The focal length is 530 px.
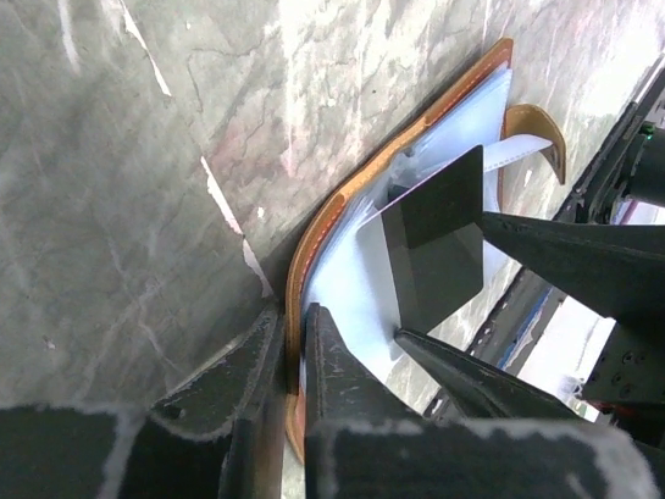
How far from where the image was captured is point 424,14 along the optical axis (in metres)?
0.166

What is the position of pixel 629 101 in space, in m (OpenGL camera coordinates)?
(0.238, 0.118, -0.425)

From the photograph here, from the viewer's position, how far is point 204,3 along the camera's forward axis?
0.347 ft

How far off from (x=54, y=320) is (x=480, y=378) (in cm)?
13.5

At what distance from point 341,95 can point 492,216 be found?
0.097 meters

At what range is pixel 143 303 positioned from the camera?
11.9 cm

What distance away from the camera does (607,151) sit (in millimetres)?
417

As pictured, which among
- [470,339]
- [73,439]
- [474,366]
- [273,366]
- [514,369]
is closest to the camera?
[73,439]

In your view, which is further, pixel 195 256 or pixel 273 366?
pixel 195 256

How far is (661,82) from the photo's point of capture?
0.475 meters

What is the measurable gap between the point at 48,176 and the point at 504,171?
22.0 centimetres

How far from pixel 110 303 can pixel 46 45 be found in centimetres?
5.2

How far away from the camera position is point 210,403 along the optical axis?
0.255 ft

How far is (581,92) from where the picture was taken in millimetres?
318

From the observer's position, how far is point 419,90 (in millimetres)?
179

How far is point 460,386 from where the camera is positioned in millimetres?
193

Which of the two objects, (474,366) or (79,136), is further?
(474,366)

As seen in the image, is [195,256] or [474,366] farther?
[474,366]

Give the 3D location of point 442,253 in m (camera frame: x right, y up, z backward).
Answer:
(0.040, -0.001, -0.195)

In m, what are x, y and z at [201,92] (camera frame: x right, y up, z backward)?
(-0.028, 0.034, -0.112)

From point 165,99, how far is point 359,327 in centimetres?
10.6

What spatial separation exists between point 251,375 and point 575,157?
0.334 meters

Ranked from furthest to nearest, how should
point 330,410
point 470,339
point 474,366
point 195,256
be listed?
point 470,339 > point 474,366 > point 195,256 > point 330,410
